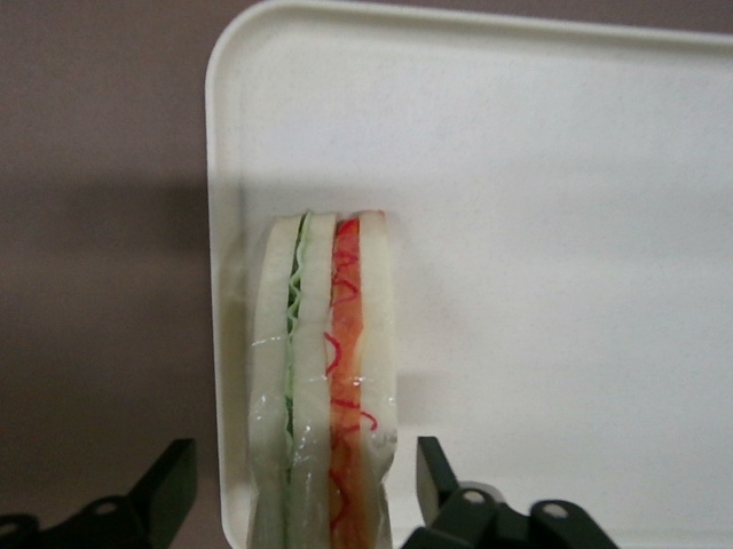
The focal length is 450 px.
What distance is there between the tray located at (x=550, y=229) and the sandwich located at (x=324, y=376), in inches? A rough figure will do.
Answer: Roughly 5in.
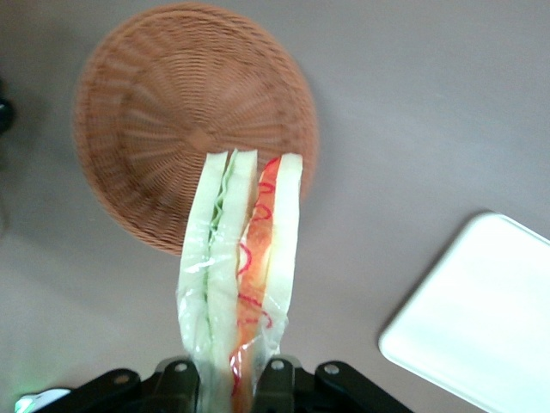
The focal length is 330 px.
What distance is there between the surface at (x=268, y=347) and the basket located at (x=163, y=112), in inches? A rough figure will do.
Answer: Roughly 15in.
